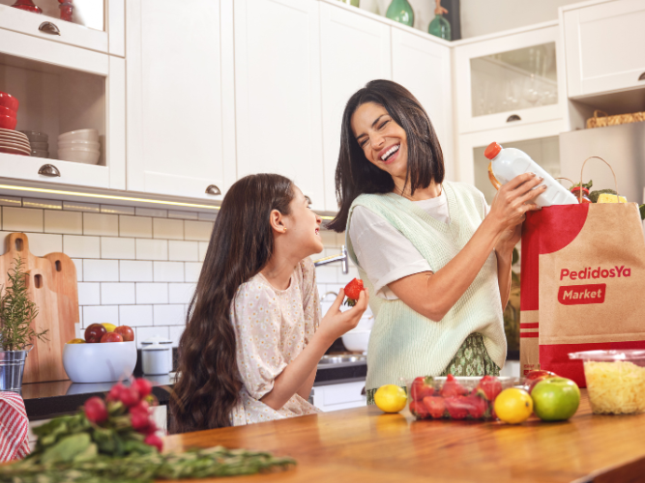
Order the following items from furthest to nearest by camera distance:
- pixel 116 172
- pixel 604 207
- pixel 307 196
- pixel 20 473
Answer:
pixel 307 196, pixel 116 172, pixel 604 207, pixel 20 473

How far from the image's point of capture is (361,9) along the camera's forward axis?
3664 mm

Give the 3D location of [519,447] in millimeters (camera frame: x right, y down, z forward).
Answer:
(239, 250, 881)

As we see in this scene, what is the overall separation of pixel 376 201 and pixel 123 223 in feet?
5.16

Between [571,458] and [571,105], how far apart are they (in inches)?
121

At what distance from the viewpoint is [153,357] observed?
8.76ft

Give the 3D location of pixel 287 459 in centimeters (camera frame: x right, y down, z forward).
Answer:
(-4, 24, 80)

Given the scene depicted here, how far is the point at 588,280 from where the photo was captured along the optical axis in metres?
1.41

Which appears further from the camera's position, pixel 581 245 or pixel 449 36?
pixel 449 36

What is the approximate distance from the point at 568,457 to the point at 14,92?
82.9 inches

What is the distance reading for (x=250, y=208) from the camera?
5.22 ft

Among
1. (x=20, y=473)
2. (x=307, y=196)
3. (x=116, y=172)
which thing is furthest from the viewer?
(x=307, y=196)

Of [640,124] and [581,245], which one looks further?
[640,124]

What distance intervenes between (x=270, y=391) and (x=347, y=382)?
1.39 m

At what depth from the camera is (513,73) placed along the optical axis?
149 inches

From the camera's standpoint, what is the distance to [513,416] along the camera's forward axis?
1041 millimetres

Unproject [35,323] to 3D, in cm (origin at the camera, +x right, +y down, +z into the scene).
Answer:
(-99, 28, 252)

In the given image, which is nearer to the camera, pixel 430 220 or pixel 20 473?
pixel 20 473

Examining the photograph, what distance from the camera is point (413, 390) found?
3.78 ft

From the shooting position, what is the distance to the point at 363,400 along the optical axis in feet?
9.32

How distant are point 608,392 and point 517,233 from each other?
50 centimetres

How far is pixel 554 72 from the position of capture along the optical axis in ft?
12.1

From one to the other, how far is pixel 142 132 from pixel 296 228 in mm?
1213
